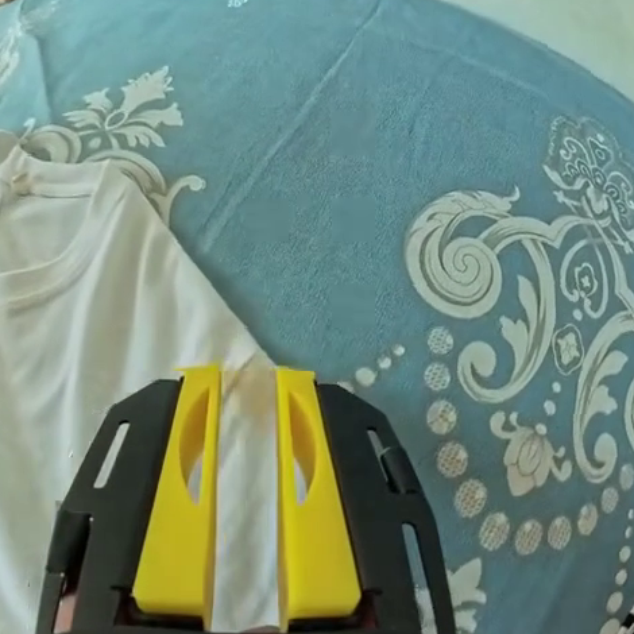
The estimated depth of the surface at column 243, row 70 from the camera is 31 cm.
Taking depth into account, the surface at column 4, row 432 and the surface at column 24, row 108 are 36 cm apart.
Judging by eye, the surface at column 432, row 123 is 28 cm from the camera.
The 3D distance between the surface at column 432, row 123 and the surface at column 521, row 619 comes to 35 cm.
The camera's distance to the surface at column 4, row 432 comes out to 19 cm.
